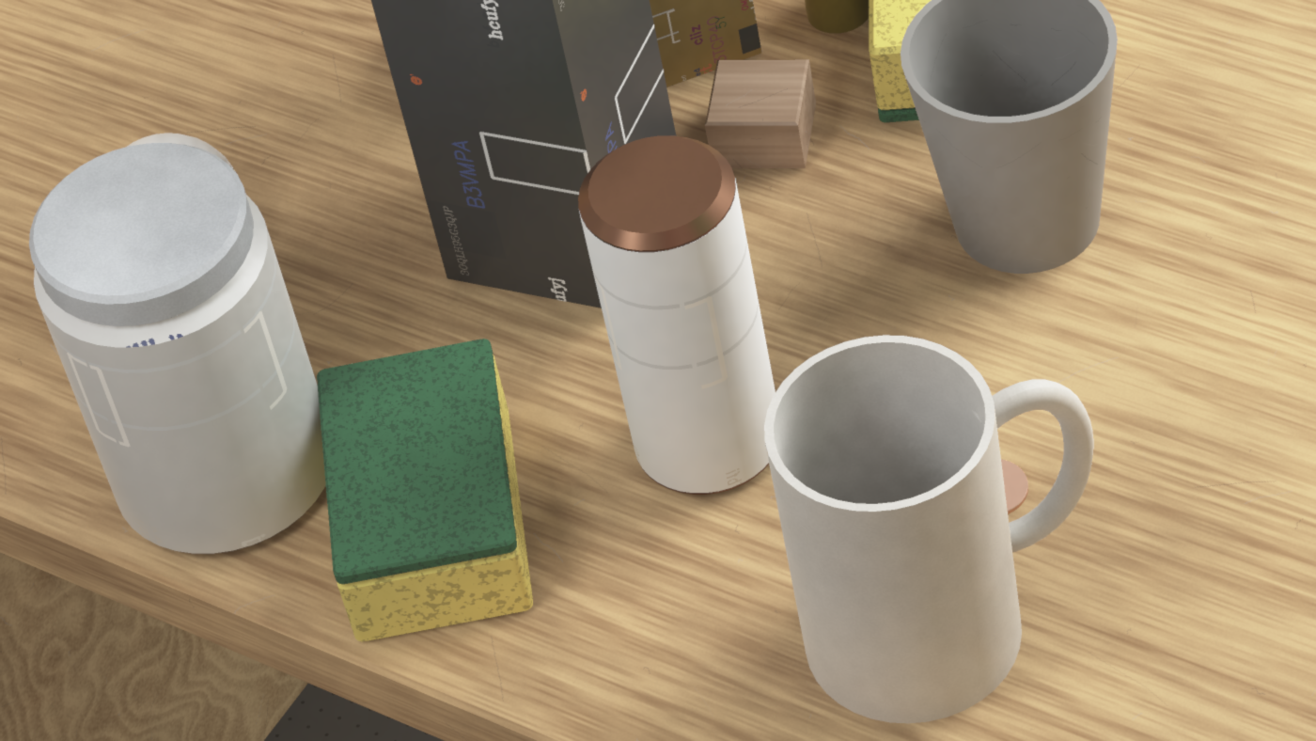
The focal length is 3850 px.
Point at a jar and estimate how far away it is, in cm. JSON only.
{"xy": [180, 346], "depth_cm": 129.1}
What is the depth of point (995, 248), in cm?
140.1
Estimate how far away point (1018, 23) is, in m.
1.397
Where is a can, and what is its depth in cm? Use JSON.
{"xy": [681, 310], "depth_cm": 128.6}
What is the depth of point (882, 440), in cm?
128.3
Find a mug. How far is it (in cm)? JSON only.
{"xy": [926, 559], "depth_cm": 122.1}
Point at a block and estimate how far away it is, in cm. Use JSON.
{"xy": [761, 113], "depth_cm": 145.0}
